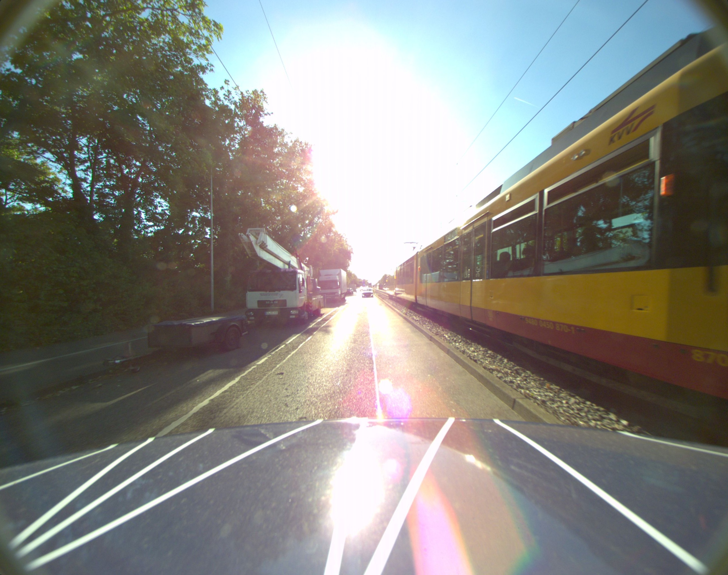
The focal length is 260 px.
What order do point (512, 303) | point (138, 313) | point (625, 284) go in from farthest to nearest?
1. point (138, 313)
2. point (512, 303)
3. point (625, 284)

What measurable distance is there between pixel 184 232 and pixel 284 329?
20757mm

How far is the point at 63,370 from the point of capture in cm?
530

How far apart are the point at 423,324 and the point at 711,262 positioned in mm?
8734

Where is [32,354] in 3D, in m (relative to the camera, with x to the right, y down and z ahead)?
(-8.28, 1.59, 6.36)

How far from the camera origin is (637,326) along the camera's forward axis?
8.19 feet

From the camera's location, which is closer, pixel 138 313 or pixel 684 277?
pixel 684 277

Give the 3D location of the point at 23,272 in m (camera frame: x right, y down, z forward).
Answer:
(-8.86, -0.47, 6.62)

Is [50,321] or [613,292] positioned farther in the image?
[50,321]

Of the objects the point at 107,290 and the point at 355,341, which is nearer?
the point at 355,341

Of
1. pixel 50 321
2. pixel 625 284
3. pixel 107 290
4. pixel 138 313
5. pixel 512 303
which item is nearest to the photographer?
pixel 625 284

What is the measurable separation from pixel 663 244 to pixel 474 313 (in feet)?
13.4

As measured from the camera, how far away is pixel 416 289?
14032 millimetres

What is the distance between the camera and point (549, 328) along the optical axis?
365cm

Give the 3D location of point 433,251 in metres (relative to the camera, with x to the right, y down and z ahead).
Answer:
(2.76, -1.58, 10.41)

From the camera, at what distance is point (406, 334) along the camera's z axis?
341 inches

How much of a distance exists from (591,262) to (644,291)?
106 cm

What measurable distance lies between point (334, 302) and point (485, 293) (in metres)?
23.3

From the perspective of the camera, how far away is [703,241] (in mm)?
2027

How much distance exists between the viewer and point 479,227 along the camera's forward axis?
19.9 feet

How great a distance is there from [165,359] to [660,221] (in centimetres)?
797

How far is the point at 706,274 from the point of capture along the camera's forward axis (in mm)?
2033

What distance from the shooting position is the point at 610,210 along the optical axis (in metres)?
5.11
